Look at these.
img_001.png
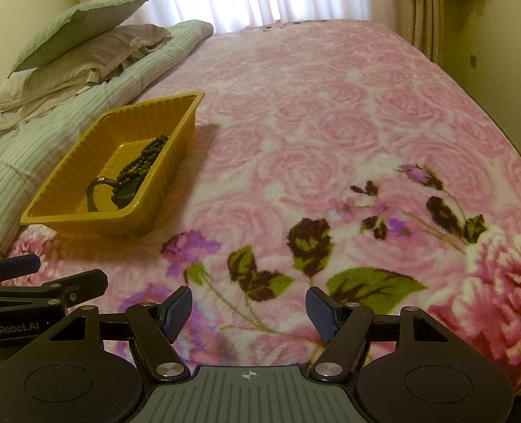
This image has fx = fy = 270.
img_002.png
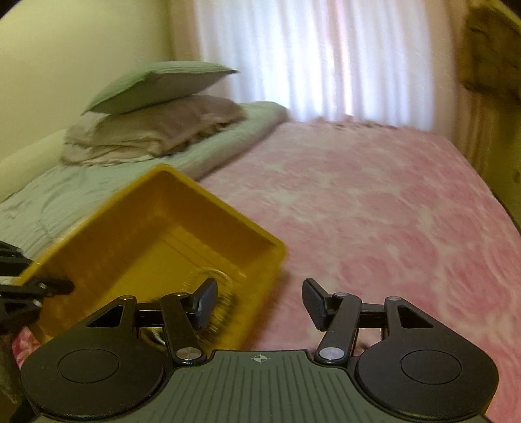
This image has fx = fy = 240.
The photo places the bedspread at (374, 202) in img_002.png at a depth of 47.5 centimetres.
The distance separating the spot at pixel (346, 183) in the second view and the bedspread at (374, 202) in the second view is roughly 11.2 centimetres.
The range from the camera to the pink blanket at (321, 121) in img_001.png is 38.0 centimetres.
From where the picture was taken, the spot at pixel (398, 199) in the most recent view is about 47.1 centimetres away.
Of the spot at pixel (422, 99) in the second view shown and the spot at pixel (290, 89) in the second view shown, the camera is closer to the spot at pixel (422, 99) in the second view shown.
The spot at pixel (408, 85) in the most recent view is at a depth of 126.4 centimetres.
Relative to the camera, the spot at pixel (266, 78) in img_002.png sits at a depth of 173.2 centimetres.
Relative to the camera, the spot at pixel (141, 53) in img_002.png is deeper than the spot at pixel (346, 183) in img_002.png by 101.7 centimetres.
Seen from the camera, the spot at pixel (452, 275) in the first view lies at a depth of 18.1 centimetres.
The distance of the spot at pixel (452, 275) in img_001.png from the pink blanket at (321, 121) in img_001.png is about 28.2 centimetres.
